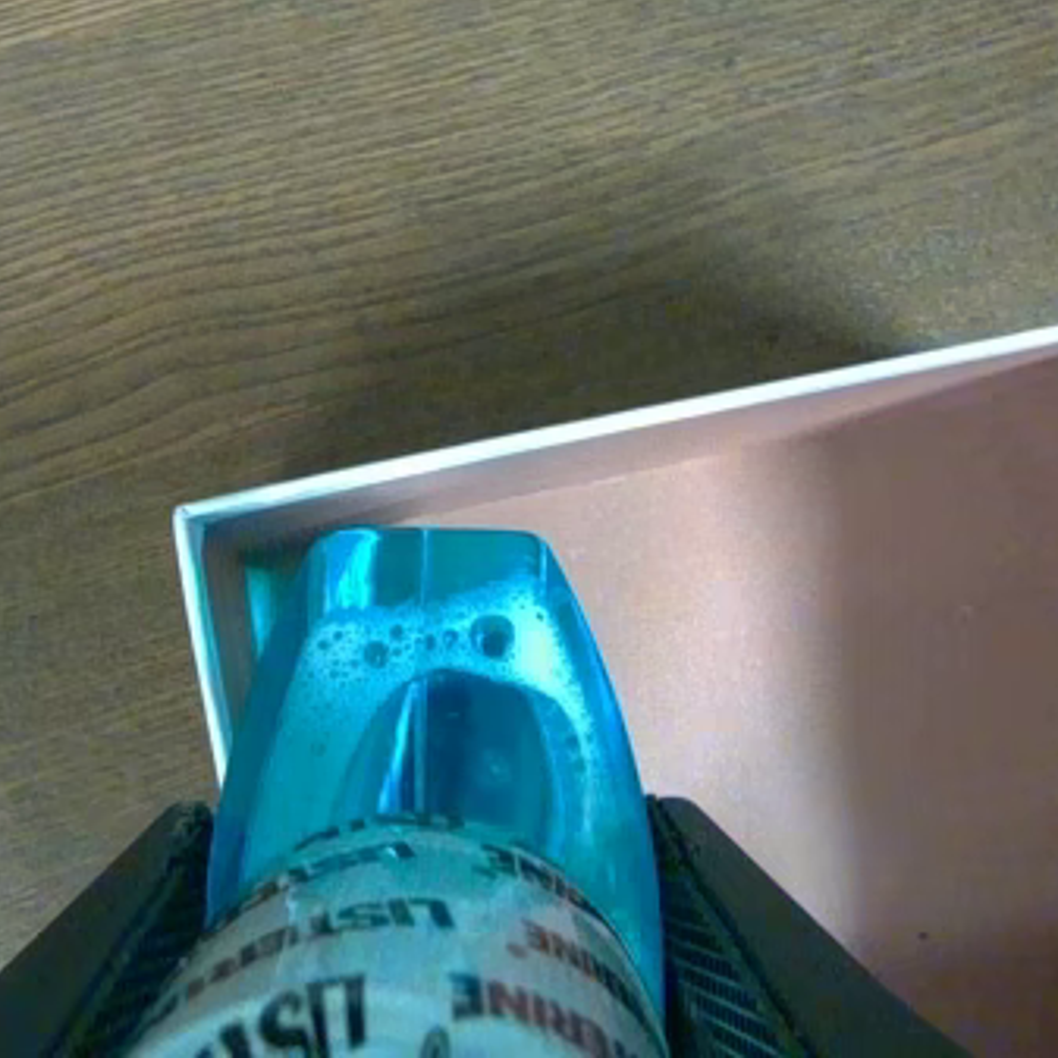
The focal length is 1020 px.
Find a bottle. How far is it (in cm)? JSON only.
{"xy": [434, 921], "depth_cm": 6.6}
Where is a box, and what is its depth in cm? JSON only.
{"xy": [1009, 585], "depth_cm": 25.0}
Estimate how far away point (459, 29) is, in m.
0.258
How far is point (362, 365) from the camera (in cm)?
24.4
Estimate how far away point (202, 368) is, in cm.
24.1
